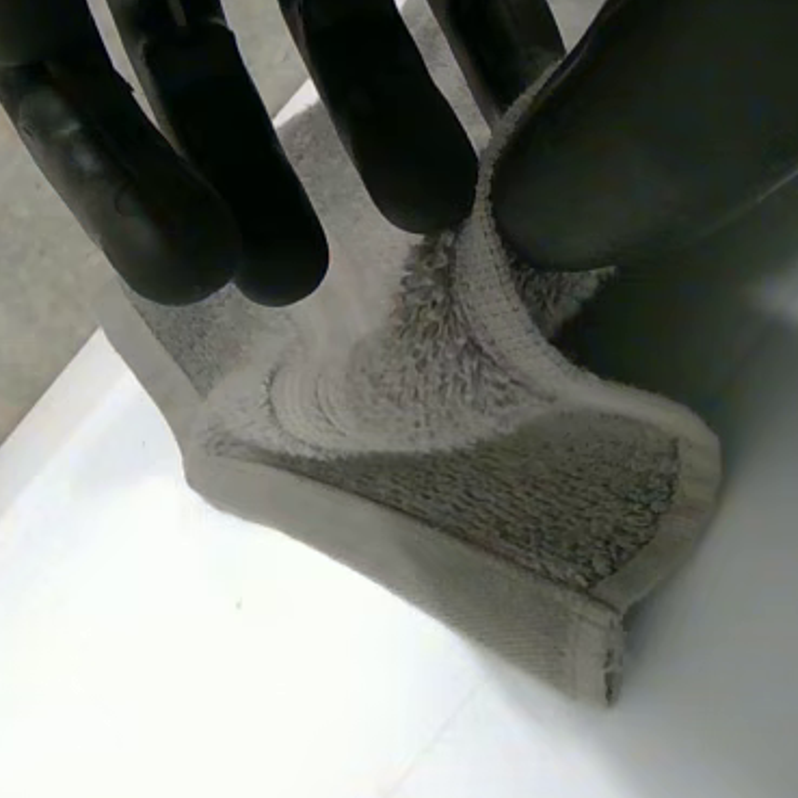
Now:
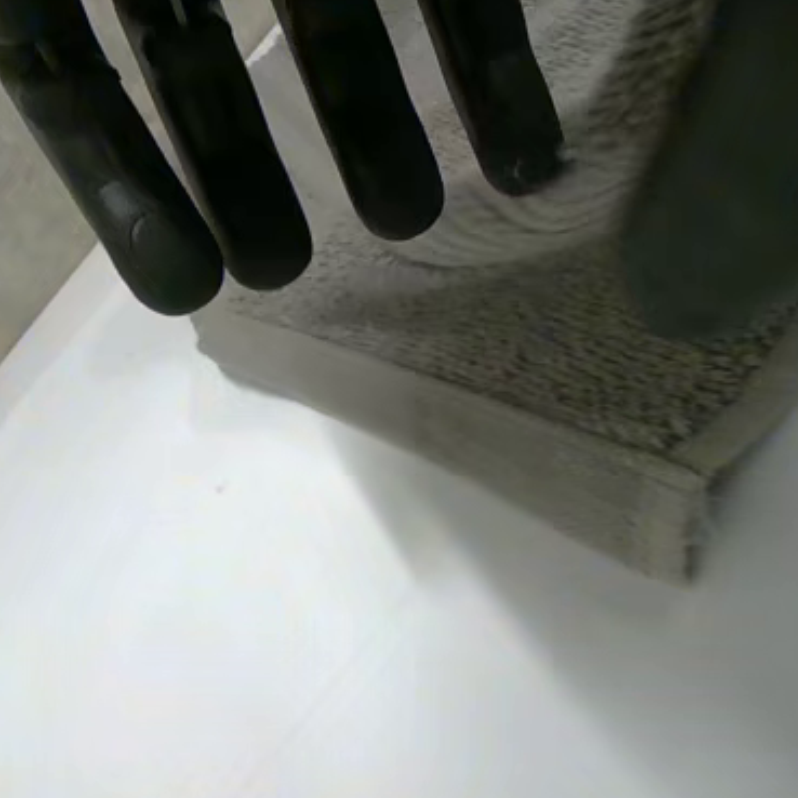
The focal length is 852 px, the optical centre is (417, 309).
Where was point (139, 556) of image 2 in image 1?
[151, 671]
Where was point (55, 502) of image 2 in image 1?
[65, 598]
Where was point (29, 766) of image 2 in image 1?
out of view
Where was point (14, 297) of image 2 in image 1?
[24, 369]
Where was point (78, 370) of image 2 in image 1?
[89, 455]
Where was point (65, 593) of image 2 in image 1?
[76, 702]
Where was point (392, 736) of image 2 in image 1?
out of view
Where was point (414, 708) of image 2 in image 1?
out of view
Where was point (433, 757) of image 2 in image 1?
out of view
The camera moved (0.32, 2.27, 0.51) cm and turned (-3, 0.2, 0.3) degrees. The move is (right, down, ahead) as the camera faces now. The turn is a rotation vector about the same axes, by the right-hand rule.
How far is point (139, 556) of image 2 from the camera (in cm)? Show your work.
In image 1: (151, 671)
Lens distortion: small
With the camera's turn undone = (151, 671) rotated by (3, -0.2, -0.3) degrees = (155, 621)
Parallax in y = 621 − 556 = 65 px
Pixels from centre = 621 − 309 = 312 px
Depth = (focal length × move down − pixels from centre × move ahead) / parallax = (852 × 2.27 − 312 × 0.51) / 65 = (1934.04 − 159.12) / 65 = 1774.92 / 65 = 27.3 cm
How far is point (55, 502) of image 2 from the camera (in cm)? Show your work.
In image 1: (65, 598)
Lens distortion: small
With the camera's turn undone = (65, 598) rotated by (3, -0.2, -0.3) degrees = (69, 551)
Parallax in y = 551 − 502 = 49 px
Pixels from centre = 551 − 309 = 242 px
Depth = (focal length × move down − pixels from centre × move ahead) / parallax = (852 × 2.27 − 242 × 0.51) / 49 = (1934.04 − 123.42) / 49 = 1810.62 / 49 = 37.0 cm
